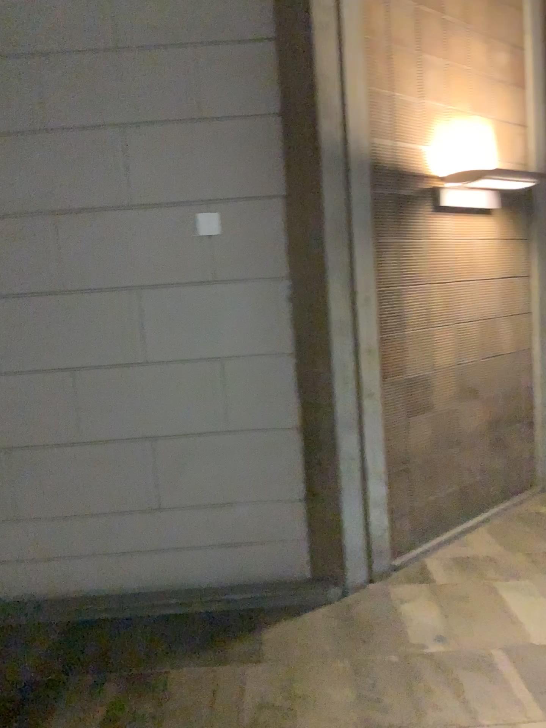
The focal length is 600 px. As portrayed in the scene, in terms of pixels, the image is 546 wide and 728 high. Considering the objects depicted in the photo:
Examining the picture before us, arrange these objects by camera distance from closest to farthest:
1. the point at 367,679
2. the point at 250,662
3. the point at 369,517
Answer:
1. the point at 367,679
2. the point at 250,662
3. the point at 369,517

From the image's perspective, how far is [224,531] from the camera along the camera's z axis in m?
3.28

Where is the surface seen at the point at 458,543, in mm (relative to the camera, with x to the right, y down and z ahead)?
(1120, 1127, 3641)

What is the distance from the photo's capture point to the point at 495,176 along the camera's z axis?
3.74 m

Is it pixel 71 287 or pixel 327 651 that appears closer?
pixel 327 651

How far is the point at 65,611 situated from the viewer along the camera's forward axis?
3057 mm

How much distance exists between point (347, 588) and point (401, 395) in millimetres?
1079

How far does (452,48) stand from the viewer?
3.63 meters

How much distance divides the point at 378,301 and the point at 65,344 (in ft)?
5.49

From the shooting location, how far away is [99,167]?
307cm

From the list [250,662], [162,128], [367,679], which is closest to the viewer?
[367,679]

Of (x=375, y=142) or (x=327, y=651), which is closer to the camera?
(x=327, y=651)

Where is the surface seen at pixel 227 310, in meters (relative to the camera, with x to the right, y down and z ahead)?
(-0.23, -0.24, 3.15)

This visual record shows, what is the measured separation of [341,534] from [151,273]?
167cm

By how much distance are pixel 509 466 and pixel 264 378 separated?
2149 millimetres

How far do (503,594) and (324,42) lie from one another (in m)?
2.86

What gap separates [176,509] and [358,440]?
1.04 m

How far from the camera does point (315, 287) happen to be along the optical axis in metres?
3.01

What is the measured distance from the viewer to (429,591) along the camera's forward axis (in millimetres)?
3078

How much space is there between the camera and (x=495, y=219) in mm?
4020

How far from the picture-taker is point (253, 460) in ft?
10.6

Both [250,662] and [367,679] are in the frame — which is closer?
[367,679]

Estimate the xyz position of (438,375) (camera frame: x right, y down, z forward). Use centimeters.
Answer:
(100, 12, 365)
